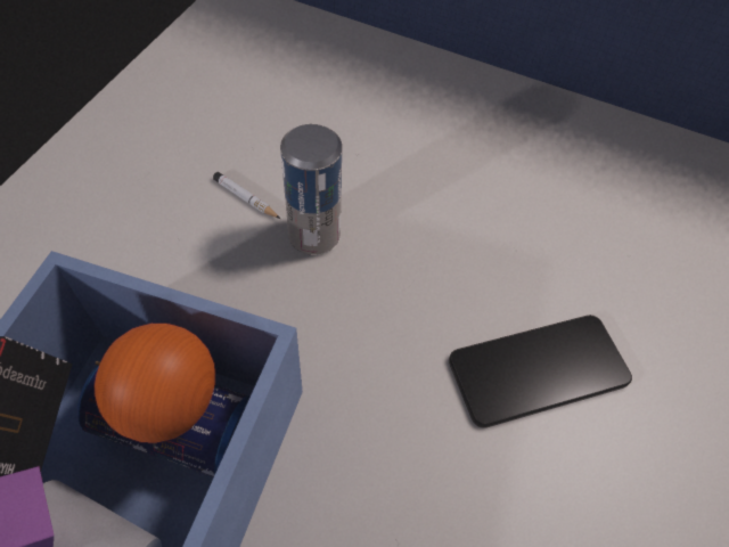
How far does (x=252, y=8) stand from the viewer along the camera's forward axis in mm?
847

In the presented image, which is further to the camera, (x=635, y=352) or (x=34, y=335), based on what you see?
(x=635, y=352)

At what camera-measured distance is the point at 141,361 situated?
1.307 feet

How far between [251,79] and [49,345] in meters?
0.420

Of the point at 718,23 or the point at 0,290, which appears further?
the point at 718,23

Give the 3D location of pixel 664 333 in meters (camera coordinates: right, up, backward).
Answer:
(0.288, -0.057, -0.600)

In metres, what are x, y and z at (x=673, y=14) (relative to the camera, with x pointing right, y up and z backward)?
(0.327, 0.274, -0.662)

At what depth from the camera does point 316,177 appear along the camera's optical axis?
53.0cm

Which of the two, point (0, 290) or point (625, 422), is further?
point (0, 290)

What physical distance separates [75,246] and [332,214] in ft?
0.861

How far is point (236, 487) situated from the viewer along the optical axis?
41.2cm

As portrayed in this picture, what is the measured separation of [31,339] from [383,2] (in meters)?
0.587

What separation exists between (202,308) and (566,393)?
0.323m

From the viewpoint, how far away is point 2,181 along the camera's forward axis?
62.32 inches

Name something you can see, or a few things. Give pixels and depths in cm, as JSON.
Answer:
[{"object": "pen", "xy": [244, 194], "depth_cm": 65.7}, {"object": "phone", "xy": [538, 370], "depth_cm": 56.4}, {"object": "can", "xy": [312, 187], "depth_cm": 54.0}]

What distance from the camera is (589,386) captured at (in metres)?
0.557

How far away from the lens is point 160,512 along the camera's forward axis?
1.602ft

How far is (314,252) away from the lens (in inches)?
24.50
